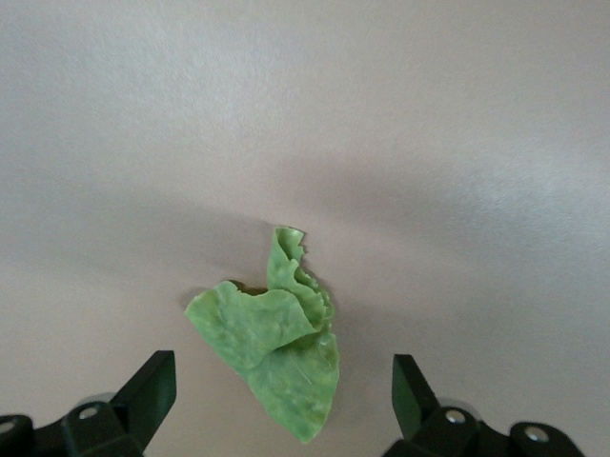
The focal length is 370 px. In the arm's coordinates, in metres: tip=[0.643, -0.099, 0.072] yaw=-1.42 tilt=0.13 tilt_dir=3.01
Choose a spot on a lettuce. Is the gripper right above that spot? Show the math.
Lettuce: pixel (277, 337)
Going straight down, the gripper lands at: (294, 314)
Offset right in the picture ≈ -0.012 m
Offset up in the picture ≈ -0.017 m
Picture right, in the arm's axes = (cos(yaw), sin(yaw)) = (cos(-1.42), sin(-1.42)) = (0.150, -0.989)
Picture up, in the arm's axes = (-sin(yaw), cos(yaw)) = (0.989, 0.150)
Move = offset right × picture right + offset up × picture up = -0.012 × (0.150, -0.989) + (-0.017) × (0.989, 0.150) = (-0.019, 0.009) m
Goal = tip + move = (0.643, -0.099) + (-0.019, 0.009) = (0.624, -0.090) m
Length of the move = √((-0.019)² + 0.009²) = 0.021 m
Lined up (within 0.02 m)? 0.021 ≥ 0.02, so no
